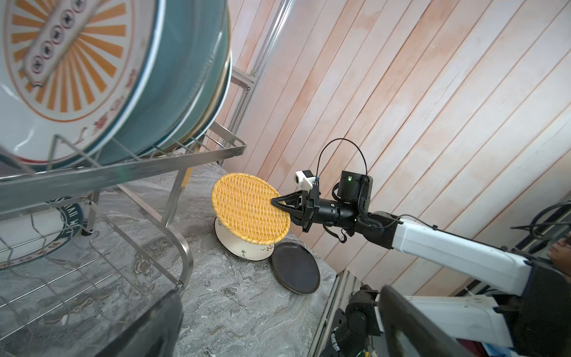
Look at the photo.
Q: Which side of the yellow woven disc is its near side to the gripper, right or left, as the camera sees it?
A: Right
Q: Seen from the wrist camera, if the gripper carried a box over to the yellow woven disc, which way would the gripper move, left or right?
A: Left
